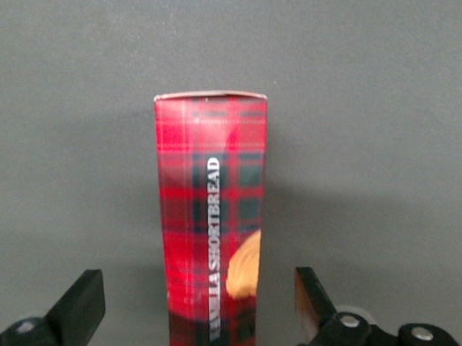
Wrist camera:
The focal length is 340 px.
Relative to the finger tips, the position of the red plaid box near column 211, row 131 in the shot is higher.
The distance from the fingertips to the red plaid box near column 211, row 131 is 3.0 inches.
